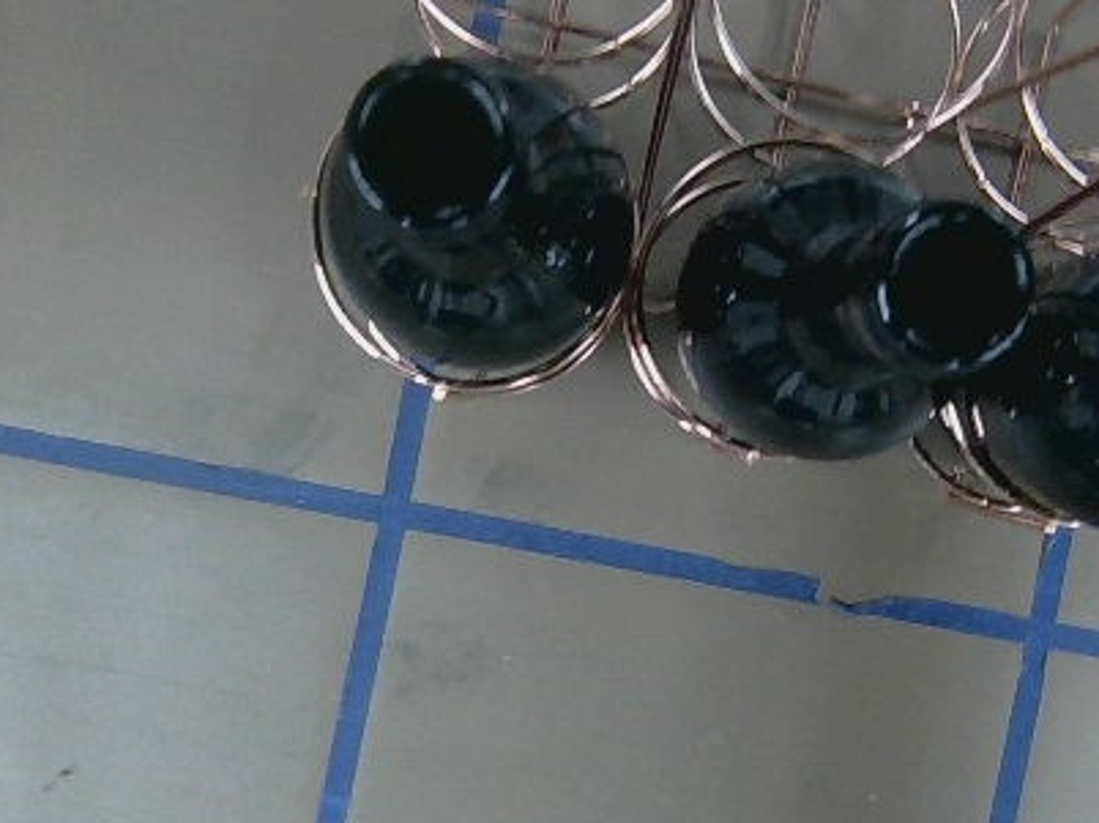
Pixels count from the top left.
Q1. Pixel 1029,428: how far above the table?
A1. 14.9 cm

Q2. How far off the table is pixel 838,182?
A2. 16.2 cm

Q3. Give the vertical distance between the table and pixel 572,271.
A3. 16.8 cm

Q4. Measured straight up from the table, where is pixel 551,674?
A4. 0.0 cm

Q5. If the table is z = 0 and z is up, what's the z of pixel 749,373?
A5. 16.3 cm

